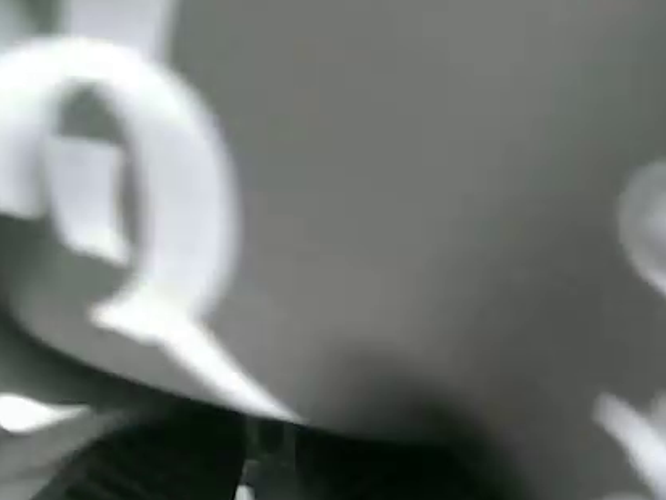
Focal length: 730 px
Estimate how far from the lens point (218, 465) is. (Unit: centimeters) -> Approximately 10.3 centimeters.
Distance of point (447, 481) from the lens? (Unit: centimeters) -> Approximately 9.7 centimeters.
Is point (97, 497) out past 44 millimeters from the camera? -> Yes.
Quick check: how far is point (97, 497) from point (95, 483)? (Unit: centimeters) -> Approximately 0.3 centimeters.
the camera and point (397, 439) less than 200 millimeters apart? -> Yes.
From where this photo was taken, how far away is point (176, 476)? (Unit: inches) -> Approximately 3.9 inches.
